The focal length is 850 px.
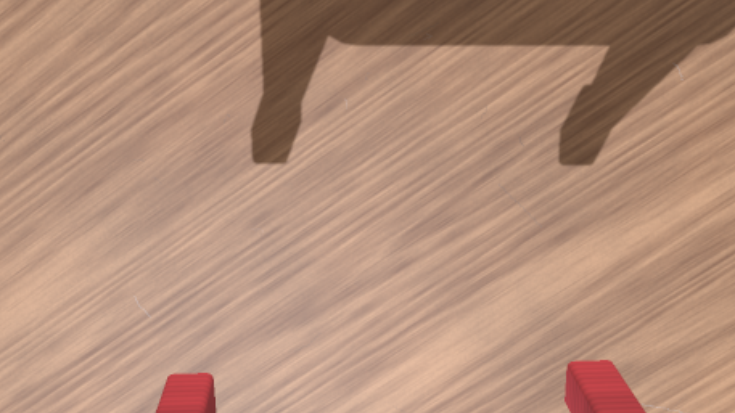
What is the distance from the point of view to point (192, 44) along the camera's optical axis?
0.194 metres

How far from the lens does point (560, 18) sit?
19.3 cm

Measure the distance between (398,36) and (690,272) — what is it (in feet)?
0.298

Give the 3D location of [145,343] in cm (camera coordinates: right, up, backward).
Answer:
(-5.6, -3.5, -21.4)

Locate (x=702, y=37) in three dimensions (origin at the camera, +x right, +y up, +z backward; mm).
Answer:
(75, 38, -195)

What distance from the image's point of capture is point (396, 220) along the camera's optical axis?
206 mm

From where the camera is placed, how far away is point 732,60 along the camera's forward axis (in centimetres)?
19.6

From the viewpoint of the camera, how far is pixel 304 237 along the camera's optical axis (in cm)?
20.7

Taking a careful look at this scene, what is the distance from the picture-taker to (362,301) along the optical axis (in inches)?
8.32

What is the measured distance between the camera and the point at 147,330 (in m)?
0.213

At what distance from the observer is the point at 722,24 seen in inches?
7.64

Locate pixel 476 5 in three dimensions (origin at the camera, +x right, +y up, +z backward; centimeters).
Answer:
(2.5, 4.5, -19.3)

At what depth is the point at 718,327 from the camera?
0.213 m
